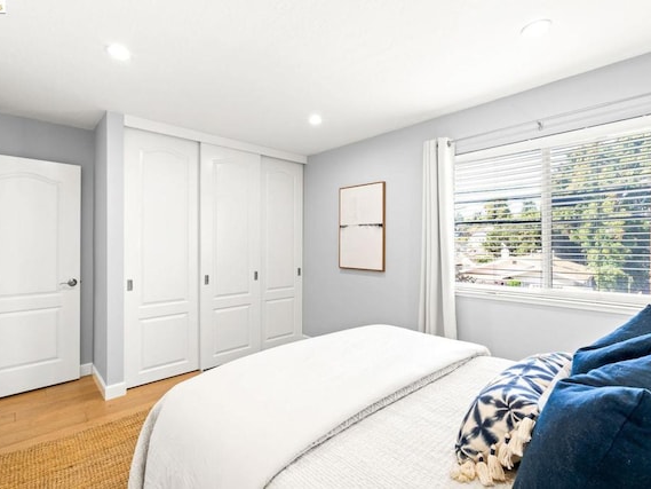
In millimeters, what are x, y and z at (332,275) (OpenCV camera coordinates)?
(76, 367, 4108)

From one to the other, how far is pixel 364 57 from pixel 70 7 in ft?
5.07

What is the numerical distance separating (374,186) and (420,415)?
8.52ft

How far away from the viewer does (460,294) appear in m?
2.95

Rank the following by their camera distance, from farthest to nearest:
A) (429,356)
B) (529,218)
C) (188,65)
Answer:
(529,218)
(188,65)
(429,356)

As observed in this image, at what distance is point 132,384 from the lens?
309cm

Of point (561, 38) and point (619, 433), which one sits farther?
point (561, 38)

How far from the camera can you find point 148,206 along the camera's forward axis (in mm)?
3166

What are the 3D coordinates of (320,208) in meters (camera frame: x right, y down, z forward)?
(-0.06, -0.43, 4.25)

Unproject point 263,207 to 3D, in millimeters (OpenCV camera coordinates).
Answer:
(-733, -431, 4056)

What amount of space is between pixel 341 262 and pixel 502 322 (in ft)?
5.78

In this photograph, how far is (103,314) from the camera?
297 cm

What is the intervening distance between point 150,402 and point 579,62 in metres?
3.95

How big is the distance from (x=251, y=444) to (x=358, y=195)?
9.79ft

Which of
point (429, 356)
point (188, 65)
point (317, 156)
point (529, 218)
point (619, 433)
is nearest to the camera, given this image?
point (619, 433)

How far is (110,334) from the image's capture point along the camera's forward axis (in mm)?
2889

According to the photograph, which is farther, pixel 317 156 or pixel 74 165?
pixel 317 156

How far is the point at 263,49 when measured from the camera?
2.01 m

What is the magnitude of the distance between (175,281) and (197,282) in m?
0.23

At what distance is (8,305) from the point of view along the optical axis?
291 centimetres

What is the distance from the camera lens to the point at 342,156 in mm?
3987

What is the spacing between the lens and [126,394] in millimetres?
2972

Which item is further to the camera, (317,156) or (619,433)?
(317,156)
